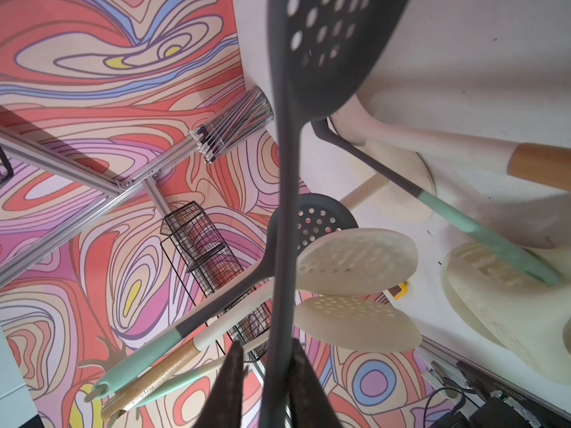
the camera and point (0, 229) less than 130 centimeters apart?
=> Yes.
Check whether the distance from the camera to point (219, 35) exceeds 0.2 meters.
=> Yes.
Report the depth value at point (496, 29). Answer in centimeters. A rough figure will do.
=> 15 centimeters.
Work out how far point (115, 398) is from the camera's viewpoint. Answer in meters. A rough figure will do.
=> 0.24 meters.
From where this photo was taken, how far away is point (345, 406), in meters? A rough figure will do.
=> 0.64 meters.
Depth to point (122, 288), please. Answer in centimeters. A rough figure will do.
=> 66 centimeters.
